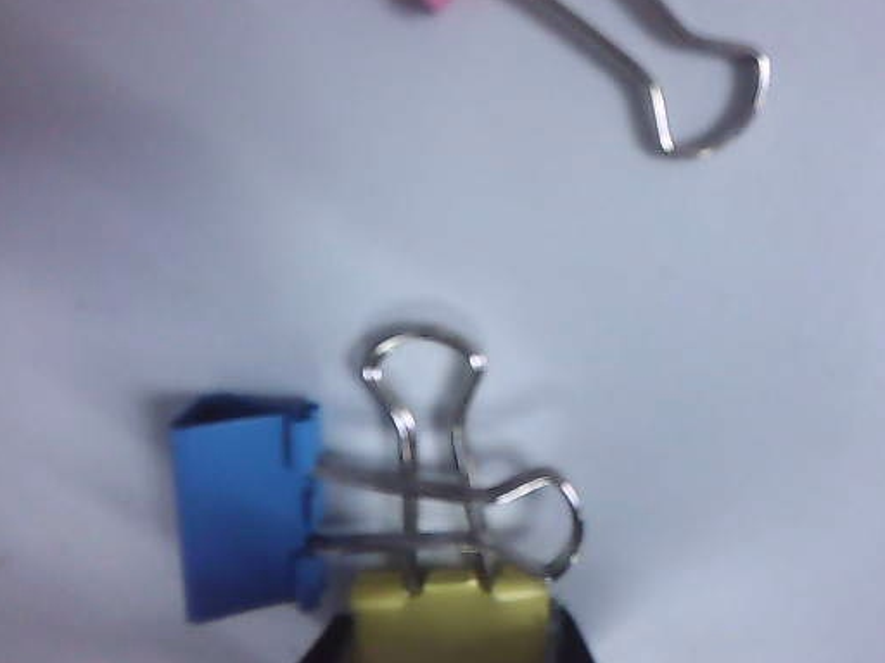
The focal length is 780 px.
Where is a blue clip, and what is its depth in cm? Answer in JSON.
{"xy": [246, 451], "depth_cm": 9.1}
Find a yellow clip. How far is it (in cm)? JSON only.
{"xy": [457, 644], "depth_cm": 9.6}
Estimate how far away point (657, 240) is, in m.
0.090
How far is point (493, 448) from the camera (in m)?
0.098
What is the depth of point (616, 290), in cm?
9.2
